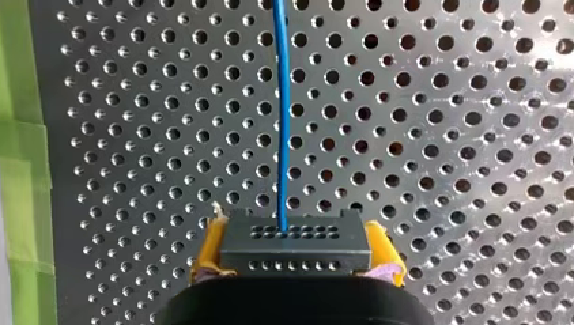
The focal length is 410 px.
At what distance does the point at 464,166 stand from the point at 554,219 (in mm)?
61

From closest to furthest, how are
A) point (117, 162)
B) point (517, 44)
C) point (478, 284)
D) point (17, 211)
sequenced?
point (517, 44) → point (478, 284) → point (117, 162) → point (17, 211)

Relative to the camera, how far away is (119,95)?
10.51 inches

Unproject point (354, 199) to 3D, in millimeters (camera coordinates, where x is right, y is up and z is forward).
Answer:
(42, -23, 256)

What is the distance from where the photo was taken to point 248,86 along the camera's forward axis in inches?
9.91

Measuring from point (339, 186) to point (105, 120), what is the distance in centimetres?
16.0

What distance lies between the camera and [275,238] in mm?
110

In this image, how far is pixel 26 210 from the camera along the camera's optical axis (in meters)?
0.30

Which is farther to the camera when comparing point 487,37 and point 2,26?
point 2,26

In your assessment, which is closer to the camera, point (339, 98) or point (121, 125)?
point (339, 98)

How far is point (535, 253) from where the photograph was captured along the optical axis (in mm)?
246

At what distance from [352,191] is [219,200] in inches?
3.48

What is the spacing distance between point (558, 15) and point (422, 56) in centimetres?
7.0

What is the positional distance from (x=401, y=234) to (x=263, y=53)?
0.14 m

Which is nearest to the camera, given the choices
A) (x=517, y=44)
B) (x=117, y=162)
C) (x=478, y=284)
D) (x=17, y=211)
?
(x=517, y=44)

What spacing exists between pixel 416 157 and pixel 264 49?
0.362 feet

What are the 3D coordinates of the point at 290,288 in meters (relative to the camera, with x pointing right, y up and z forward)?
(0.001, -0.026, 0.082)

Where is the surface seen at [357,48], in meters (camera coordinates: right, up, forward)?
(0.040, 0.065, 0.235)

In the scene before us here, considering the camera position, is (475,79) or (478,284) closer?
(475,79)

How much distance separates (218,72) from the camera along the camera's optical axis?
25.3 cm

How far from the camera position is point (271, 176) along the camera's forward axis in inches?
10.31

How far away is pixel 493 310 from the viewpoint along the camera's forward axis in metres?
0.26

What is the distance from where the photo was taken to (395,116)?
0.798 feet
